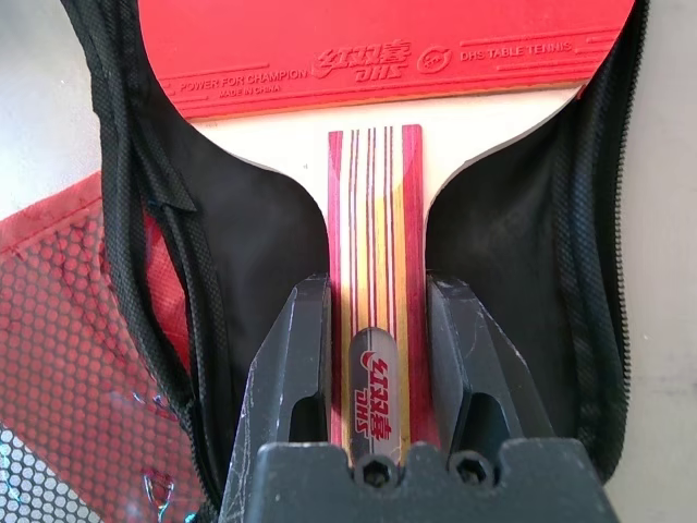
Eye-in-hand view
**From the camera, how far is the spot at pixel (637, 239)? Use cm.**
About 11.3cm

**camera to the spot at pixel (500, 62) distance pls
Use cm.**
About 10.8cm

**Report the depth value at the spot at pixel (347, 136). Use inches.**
About 4.4in

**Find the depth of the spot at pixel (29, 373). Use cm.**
About 14.1cm

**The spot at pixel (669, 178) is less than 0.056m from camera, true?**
Nope

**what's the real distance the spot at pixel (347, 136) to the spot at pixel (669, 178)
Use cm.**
About 8.7cm

